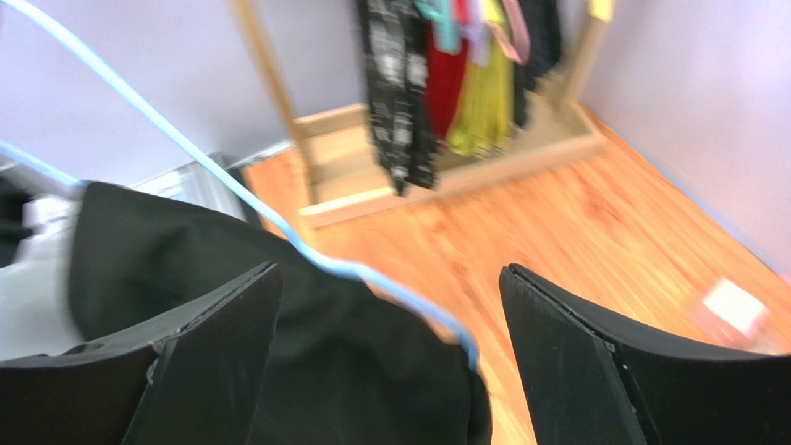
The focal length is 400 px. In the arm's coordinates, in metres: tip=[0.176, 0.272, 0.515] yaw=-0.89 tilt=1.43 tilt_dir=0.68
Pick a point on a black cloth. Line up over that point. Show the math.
Black cloth: at (393, 28)
Where the gripper would land: (412, 414)
Offset right in the image ≈ -0.004 m
Offset up in the image ≈ 0.391 m
Image right, in the arm's axes = (cos(yaw), sin(yaw)) = (cos(-0.89), sin(-0.89)) = (0.629, -0.777)
Image up, in the arm's axes = (-sin(yaw), cos(yaw)) = (0.777, 0.629)
Move = offset right · image right + offset up · image up = -0.004 · (0.629, -0.777) + 0.391 · (0.777, 0.629) = (0.301, 0.249) m
Goal = tip + move = (0.176, 0.272) + (0.301, 0.249) = (0.477, 0.521) m
Distance to move = √(0.301² + 0.249²) = 0.391 m
Lined up before moving (within 0.02 m)? 0.391 ≥ 0.02, so no
